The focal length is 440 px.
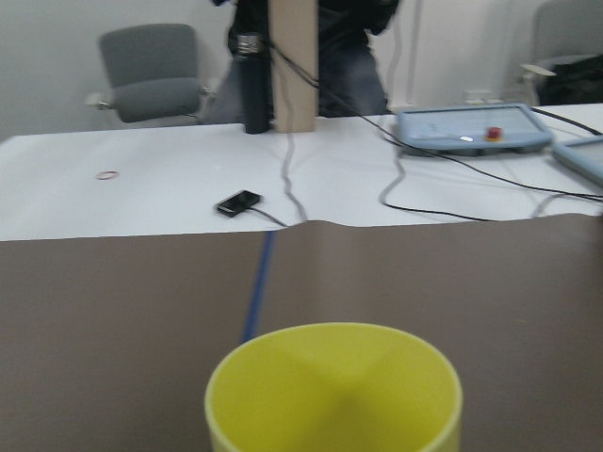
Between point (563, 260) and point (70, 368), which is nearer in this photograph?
point (70, 368)

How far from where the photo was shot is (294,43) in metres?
0.790

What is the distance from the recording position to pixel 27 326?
15.49 inches

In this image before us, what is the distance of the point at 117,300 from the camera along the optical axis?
0.415 metres

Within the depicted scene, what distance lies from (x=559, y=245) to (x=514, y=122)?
1.310 feet

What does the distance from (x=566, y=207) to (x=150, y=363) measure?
49.3 cm

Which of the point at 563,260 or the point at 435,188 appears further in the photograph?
the point at 435,188

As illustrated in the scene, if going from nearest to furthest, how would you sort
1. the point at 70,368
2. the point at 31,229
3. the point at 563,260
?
the point at 70,368 → the point at 563,260 → the point at 31,229

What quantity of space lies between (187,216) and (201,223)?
0.113 ft

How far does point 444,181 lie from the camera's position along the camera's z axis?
64.4 centimetres

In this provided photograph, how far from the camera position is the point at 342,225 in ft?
1.676

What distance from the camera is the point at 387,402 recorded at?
0.490 feet

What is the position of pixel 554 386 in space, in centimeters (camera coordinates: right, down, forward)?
(17.8, 11.2, 30.6)

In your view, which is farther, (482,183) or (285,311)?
(482,183)

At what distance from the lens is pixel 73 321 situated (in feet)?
1.294

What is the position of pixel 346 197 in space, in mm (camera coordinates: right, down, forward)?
(62, -42, 607)

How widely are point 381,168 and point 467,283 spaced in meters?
0.339

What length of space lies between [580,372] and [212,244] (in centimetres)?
36.0

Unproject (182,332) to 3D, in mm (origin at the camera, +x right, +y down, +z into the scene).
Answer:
(-102, 90, 375)

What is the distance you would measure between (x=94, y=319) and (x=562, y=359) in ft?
1.274

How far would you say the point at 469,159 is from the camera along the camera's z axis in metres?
0.712

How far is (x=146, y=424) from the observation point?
0.304 metres

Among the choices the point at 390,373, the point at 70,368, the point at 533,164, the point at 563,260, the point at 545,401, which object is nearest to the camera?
the point at 390,373
